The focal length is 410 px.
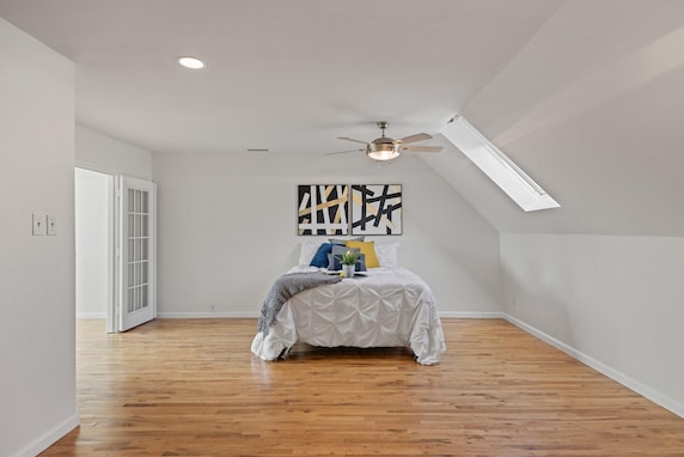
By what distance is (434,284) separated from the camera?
5.66 m

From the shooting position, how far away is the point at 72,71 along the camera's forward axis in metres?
2.71

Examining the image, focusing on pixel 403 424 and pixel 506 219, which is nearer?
pixel 403 424

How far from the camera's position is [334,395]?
2992mm

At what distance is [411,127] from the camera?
4296mm

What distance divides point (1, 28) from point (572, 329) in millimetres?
4754

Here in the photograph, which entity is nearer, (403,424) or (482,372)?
(403,424)

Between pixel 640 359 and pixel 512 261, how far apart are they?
7.78 feet

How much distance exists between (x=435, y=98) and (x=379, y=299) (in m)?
1.87

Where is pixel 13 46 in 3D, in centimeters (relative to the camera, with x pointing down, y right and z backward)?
(-98, -176, -226)

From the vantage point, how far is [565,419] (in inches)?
100

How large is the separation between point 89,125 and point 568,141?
4460 mm

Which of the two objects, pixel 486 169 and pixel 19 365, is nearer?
pixel 19 365

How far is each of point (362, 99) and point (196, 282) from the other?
12.2 feet

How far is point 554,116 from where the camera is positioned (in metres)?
2.66

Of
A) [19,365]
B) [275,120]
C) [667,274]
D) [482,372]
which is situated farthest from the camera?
[275,120]

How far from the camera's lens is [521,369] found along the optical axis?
3.50m

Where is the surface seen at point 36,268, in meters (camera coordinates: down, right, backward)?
(0.23, -1.71, -2.33)

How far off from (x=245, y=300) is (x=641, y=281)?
458 cm

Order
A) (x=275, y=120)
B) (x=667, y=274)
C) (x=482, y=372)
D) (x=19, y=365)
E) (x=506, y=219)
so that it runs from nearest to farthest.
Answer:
(x=19, y=365), (x=667, y=274), (x=482, y=372), (x=275, y=120), (x=506, y=219)

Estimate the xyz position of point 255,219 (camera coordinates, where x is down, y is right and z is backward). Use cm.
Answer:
(-13, -122, -580)

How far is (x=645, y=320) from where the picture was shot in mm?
2887

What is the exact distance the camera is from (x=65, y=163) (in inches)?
101
